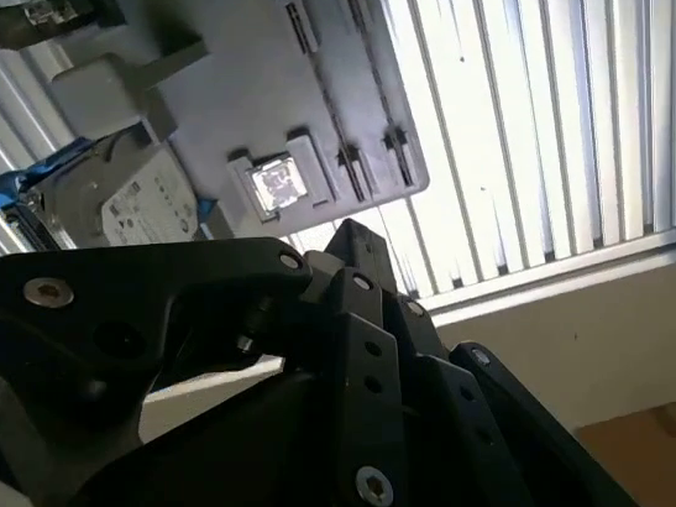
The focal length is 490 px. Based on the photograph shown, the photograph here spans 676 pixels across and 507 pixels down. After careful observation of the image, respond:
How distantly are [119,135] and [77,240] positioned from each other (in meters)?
0.087

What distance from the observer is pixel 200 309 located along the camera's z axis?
95 mm

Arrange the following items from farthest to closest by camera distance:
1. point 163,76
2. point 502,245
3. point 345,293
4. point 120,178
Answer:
point 502,245 → point 120,178 → point 163,76 → point 345,293

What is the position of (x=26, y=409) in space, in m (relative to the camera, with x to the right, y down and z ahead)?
(-0.042, 0.021, 0.065)

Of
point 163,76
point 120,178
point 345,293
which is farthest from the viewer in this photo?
point 120,178

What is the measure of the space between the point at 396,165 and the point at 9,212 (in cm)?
23.4

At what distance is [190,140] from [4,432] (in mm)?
312

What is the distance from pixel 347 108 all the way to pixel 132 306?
11.36 inches

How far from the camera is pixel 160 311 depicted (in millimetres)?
79

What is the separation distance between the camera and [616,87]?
1.120ft

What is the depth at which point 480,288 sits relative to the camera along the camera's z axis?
42.7 centimetres

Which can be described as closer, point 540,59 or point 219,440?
point 219,440

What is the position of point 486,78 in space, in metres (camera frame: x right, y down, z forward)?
(0.103, -0.121, 0.338)

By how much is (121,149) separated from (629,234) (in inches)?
15.22

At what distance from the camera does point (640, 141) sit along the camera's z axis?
1.179 ft

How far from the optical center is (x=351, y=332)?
0.302 feet

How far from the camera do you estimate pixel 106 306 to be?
7.5 cm

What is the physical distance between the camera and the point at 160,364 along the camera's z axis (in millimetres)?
71

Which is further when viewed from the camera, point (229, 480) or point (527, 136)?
point (527, 136)

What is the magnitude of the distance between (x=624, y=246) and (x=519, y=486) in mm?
394

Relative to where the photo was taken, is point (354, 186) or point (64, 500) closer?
point (64, 500)

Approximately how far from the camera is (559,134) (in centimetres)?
36.0

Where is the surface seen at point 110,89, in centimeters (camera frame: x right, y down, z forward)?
(-9.6, -6.9, 20.6)
